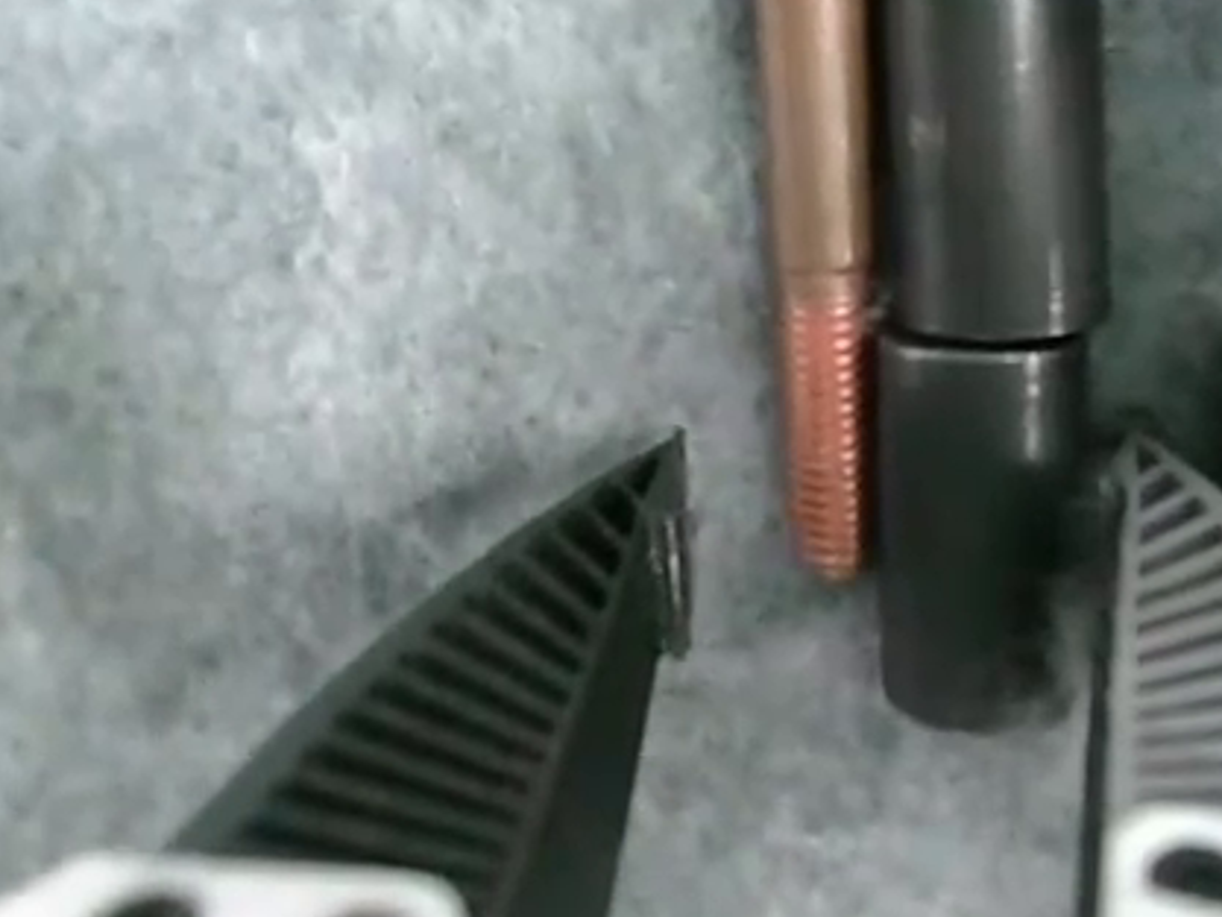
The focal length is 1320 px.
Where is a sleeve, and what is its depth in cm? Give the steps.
Pixel: (980, 566)
Opposite edges: (874, 529), (1058, 535)
Span in pixels = √((1058 - 874)² + (535 - 529)²) = 184 px
Actual span ≈ 1.6 cm
Depth = focal length · actual span / span in pixels = 1320 · 1.6 / 184 = 11.5 cm
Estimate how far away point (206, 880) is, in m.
0.074
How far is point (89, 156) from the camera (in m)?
0.130
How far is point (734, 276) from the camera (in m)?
0.121
